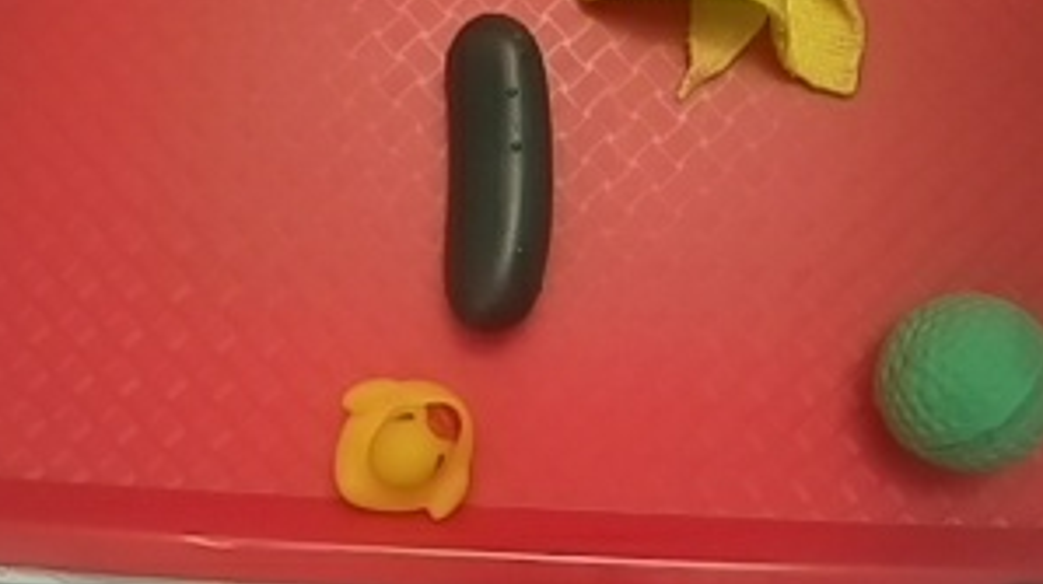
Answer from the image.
Compared with the green knitted ball at [964, 382], does the plastic pickle at [495, 169] have more room between it and the photo's bottom edge?
(1) yes
(2) no
1
When a scanner sweeps this picture from top to bottom, does it reach the plastic pickle at [495, 169] later than the green knitted ball at [964, 382]?
(1) no
(2) yes
1
From the camera's spot, on which side of the yellow rubber duck at [404, 445] should I tell someone to look for the green knitted ball at [964, 382], right or left?
(1) left
(2) right
2
A hand sweeping in sideways from the right side of the frame would come level with which one first, the yellow rubber duck at [404, 445] or the green knitted ball at [964, 382]?
(1) the yellow rubber duck
(2) the green knitted ball
2
